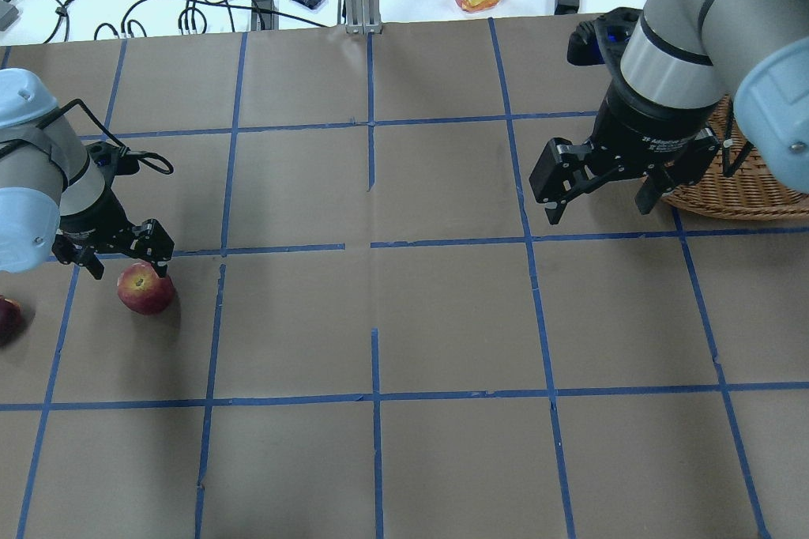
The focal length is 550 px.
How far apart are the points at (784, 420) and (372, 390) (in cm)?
55.8
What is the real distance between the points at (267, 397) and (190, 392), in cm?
11.3
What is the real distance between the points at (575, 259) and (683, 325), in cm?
17.5
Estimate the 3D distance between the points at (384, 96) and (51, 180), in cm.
62.9
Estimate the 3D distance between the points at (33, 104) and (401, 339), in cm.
54.4
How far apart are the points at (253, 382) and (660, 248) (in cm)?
65.6
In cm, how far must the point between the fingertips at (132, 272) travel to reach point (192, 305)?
11.4
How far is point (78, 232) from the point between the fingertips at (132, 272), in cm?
14.5
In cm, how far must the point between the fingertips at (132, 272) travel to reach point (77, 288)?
16.2
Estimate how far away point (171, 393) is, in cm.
80.3
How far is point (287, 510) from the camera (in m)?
0.735
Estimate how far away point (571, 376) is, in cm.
78.2
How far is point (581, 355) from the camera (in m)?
0.797
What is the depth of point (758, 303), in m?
0.813
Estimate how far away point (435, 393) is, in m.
0.780
